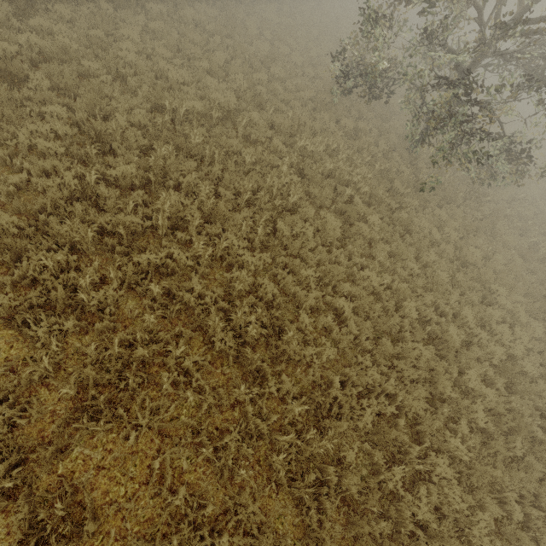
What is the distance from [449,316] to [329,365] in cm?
459

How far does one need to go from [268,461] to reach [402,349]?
14.2 feet

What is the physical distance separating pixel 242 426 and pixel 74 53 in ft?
37.5

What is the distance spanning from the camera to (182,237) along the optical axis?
6289 millimetres

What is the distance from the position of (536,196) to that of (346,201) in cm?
1643

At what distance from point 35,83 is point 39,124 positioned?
196 cm

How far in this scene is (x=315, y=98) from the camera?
13516mm

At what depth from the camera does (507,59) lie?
1048 cm

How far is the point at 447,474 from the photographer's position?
533 centimetres

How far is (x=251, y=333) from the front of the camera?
216 inches

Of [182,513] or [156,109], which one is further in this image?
[156,109]

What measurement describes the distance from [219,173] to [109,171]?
2676mm

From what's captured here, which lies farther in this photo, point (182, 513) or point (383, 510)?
point (383, 510)

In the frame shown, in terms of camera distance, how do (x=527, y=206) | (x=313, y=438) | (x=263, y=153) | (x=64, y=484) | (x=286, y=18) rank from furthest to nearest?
(x=286, y=18) → (x=527, y=206) → (x=263, y=153) → (x=313, y=438) → (x=64, y=484)

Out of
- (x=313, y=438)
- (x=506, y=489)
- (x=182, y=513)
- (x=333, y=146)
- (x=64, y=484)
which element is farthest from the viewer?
(x=333, y=146)

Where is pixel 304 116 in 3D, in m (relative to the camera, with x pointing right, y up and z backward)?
(1.32, 6.48, -11.30)

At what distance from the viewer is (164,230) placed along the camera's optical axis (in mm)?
6234

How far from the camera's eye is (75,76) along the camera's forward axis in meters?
7.53

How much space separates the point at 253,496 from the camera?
4.44 m

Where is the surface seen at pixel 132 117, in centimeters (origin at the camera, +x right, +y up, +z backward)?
(-409, 454, -796)

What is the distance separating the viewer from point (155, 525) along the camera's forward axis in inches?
150

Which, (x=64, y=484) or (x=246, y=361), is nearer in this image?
(x=64, y=484)

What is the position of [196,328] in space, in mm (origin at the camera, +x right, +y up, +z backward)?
(-1560, -1124, -5578)
